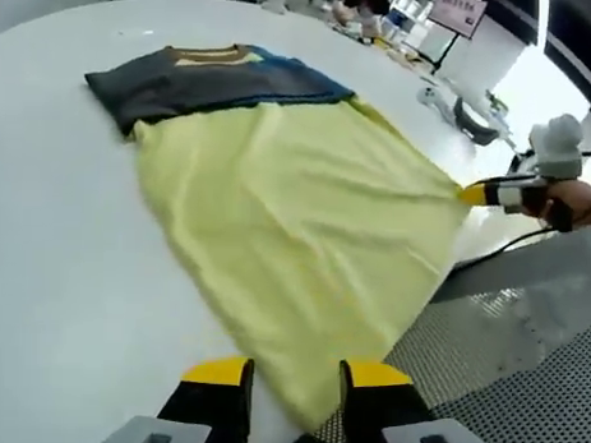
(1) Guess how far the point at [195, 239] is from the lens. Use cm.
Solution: 15.0 cm
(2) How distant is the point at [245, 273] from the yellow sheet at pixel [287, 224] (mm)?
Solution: 49 mm
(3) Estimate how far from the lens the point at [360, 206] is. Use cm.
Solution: 22.6 cm
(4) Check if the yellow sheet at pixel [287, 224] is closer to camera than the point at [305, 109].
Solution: yes
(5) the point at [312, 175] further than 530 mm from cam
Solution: no
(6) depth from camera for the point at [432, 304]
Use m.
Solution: 0.196 m
